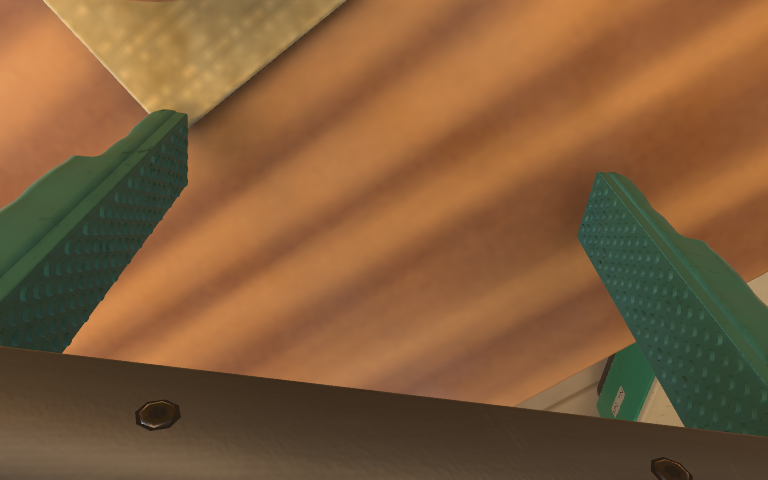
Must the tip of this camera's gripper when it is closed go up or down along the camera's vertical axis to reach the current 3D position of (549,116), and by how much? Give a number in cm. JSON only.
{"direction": "up", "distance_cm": 2.2}

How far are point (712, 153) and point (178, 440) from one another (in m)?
0.21

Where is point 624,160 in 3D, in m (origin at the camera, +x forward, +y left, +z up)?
(0.227, -0.084, 0.028)

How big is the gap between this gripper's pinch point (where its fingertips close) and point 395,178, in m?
0.02

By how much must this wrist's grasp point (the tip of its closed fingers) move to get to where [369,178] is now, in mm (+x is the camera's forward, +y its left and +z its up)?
(24, 7, 2)

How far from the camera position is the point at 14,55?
212 millimetres

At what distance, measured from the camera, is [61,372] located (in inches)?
2.94

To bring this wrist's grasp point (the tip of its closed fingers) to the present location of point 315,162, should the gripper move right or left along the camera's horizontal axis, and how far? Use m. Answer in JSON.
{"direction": "left", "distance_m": 0.026}

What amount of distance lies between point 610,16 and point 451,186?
0.07 metres

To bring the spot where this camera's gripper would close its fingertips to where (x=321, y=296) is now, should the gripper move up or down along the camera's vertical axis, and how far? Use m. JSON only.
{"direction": "down", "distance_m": 0.042}

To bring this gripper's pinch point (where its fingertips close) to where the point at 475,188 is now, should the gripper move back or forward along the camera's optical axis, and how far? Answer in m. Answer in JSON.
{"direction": "forward", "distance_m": 0.025}

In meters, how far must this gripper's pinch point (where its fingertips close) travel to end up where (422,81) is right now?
0.04

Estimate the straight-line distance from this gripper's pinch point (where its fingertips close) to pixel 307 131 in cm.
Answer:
3.7

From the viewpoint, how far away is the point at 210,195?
0.23 m

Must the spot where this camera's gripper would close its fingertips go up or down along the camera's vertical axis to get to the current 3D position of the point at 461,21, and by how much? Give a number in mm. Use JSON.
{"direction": "up", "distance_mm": 50}

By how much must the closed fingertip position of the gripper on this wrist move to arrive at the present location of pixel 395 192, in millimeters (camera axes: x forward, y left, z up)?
(26, -2, -3)

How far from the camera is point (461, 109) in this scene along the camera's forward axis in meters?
0.22

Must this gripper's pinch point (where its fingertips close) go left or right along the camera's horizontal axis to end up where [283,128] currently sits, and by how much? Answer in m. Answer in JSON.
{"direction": "left", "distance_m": 0.037}

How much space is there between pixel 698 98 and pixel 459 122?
0.263ft

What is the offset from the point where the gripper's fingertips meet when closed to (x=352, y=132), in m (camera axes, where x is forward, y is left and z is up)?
(0.016, 0.013, 0.017)
